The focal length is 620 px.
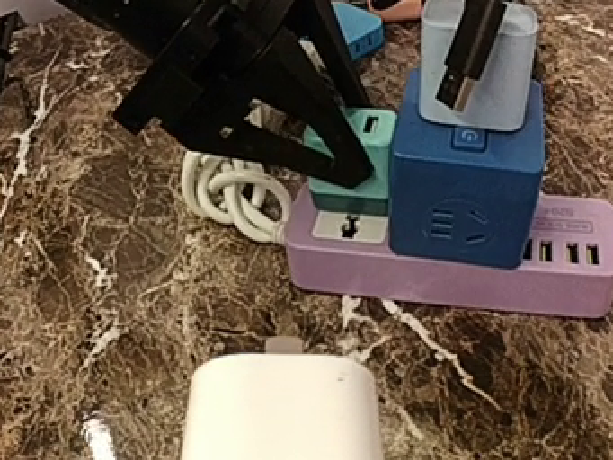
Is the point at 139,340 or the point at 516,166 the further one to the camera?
the point at 139,340

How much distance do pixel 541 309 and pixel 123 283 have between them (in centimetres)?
21.5

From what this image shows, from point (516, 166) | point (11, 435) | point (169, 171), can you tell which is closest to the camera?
point (516, 166)

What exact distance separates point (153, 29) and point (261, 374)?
0.594 ft

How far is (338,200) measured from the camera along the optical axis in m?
0.281

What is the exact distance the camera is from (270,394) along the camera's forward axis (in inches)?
3.01

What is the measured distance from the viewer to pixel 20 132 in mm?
440

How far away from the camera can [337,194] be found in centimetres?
27.8

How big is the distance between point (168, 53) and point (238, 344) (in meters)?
0.143

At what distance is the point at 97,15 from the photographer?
22.4 cm

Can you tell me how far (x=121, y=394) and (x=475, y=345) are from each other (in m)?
0.165

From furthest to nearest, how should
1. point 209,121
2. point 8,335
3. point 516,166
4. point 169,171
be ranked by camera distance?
point 169,171, point 8,335, point 209,121, point 516,166

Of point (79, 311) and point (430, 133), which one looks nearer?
point (430, 133)

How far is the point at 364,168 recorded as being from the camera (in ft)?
0.866

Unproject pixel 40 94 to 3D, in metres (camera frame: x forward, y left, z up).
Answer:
(0.478, 0.224, 0.112)

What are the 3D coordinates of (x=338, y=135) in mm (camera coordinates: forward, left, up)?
(250, -13, 39)

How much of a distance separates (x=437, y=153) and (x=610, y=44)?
11.40 inches

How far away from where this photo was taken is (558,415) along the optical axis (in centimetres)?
23.9

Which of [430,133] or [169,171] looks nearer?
[430,133]

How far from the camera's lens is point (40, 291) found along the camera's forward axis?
326 mm

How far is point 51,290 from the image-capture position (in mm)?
326

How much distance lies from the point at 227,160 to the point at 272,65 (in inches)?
4.95

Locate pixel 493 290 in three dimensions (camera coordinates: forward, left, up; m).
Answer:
(0.269, -0.084, -0.028)
